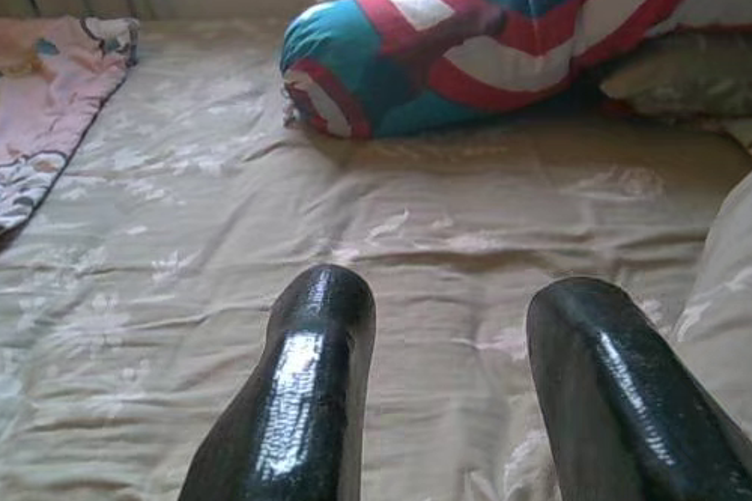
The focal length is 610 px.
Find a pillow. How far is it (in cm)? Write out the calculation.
Pixel: (691, 74)
Edges: (742, 36), (742, 115)
Size in pixels = 115 - 36 = 79 px
Physical size: about 11.0 cm
Distance = focal length * physical size / size in pixels = 610 * 11.0 / 79 = 84.9 cm
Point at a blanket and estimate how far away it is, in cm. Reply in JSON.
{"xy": [15, 89], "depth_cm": 99.4}
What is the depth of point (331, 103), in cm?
85.6
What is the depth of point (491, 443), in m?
0.494
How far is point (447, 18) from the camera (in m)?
0.830
